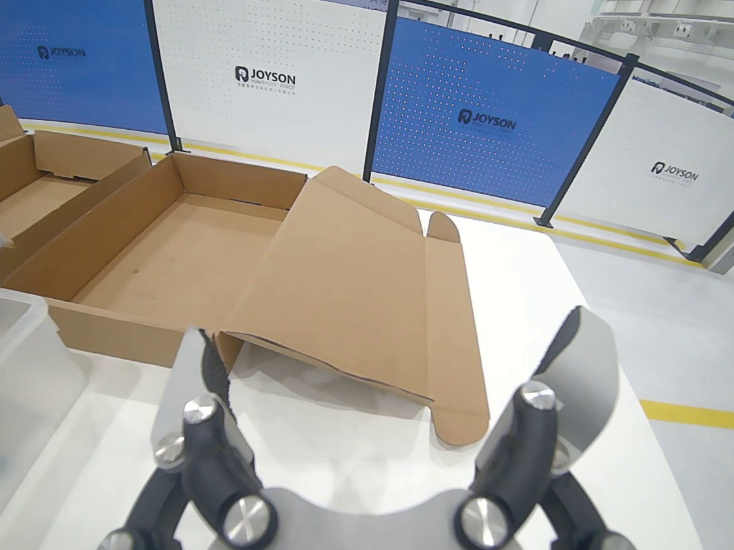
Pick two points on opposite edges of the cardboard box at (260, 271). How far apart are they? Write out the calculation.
True size ≈ 48.2 cm
Opposite edges: (73, 223), (474, 326)
Size in the image = √((474 - 73)² + (326 - 223)²) = 414 px
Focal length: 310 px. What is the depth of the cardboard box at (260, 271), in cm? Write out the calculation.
Depth = focal length · true size / size in the image = 310 · 48.2 / 414 = 36.1 cm
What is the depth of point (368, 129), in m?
2.190
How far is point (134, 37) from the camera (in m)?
1.845
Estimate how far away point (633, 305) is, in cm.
188.4
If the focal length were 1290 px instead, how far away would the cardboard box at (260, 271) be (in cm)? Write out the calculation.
Depth = focal length · true size / size in the image = 1290 · 48.2 / 414 = 150.2 cm
